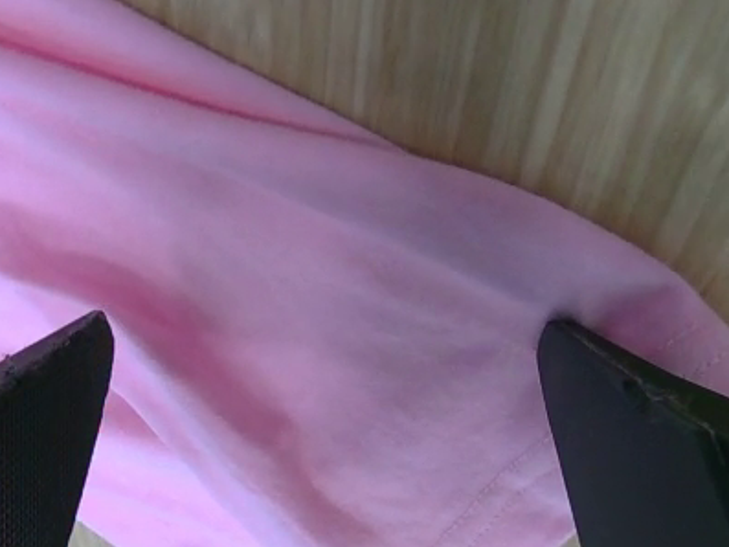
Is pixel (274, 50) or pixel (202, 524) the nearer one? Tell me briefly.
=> Pixel (274, 50) is nearer.
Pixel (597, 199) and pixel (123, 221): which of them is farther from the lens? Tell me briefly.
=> Pixel (123, 221) is the farther one.
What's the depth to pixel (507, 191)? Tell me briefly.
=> I'd estimate 0.135 meters.
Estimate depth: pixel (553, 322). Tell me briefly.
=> The depth is 0.145 meters.
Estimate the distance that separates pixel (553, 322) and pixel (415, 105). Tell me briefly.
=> They're about 0.051 meters apart.
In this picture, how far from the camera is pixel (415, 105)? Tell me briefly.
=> Pixel (415, 105) sits about 0.134 meters away.
